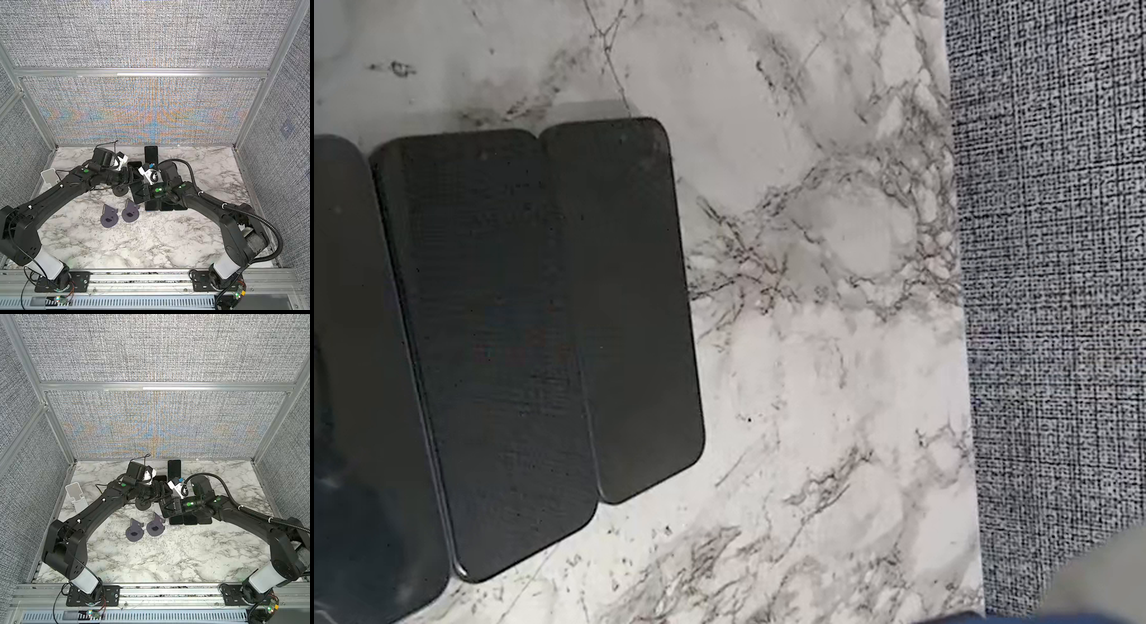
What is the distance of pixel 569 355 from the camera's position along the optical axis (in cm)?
32.9

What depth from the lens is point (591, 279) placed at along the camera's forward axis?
34.1 cm

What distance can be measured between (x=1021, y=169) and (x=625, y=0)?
0.412 metres

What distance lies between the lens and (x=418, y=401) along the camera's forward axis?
0.275 meters

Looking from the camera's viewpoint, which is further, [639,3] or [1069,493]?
[1069,493]

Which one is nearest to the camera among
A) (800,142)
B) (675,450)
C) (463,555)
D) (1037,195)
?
(463,555)

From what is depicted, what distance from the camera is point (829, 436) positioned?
0.496 metres

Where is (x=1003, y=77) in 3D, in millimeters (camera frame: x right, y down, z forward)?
(205, -164, 685)

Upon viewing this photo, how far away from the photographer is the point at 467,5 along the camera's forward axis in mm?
308

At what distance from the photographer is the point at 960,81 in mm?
706

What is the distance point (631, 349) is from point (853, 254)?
208 millimetres

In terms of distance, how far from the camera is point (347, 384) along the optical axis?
0.838ft

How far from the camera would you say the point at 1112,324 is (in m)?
0.664

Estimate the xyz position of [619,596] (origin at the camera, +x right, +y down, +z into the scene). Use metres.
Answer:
(-0.049, 0.117, 0.358)

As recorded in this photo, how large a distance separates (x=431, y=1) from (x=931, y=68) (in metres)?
0.403

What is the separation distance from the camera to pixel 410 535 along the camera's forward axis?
10.63 inches

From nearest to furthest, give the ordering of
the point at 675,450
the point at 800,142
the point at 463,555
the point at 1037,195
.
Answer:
1. the point at 463,555
2. the point at 675,450
3. the point at 800,142
4. the point at 1037,195

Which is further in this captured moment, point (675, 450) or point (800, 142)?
point (800, 142)

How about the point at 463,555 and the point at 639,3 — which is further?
the point at 639,3

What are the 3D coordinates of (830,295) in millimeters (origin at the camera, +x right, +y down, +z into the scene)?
(57, -7, 502)

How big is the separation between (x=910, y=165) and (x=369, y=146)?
0.392 meters

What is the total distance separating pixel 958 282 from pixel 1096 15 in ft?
0.647

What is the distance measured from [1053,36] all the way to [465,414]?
1.771ft
